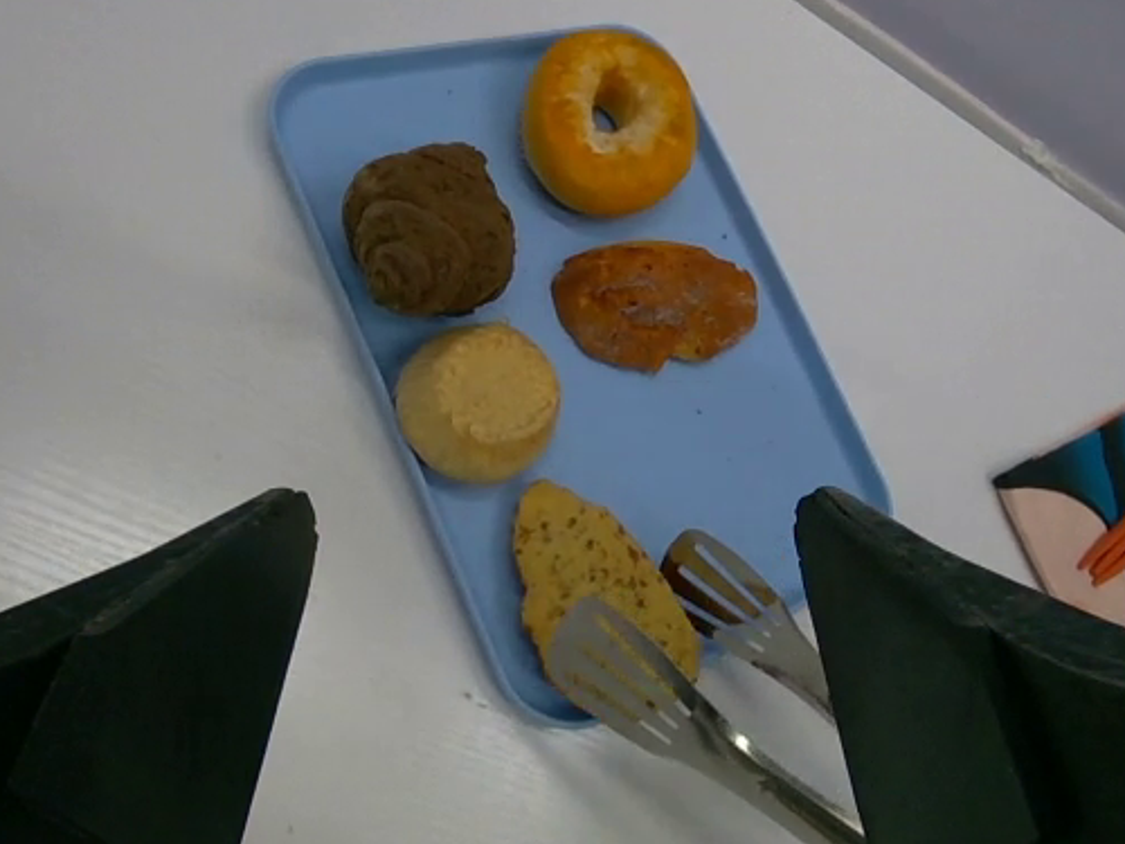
Find the true width of the orange bagel.
About 8.4 cm.

To grasp the round bun at (480, 397), what opening width is needed?
I'd say 6.3 cm.

The round bun at (480, 397) and the orange bagel: which one is nearer to the camera?
I'd say the round bun.

Which is at a greater distance from the camera, the dark brown roll at (426, 217) or the blue tray?
The more distant is the blue tray.

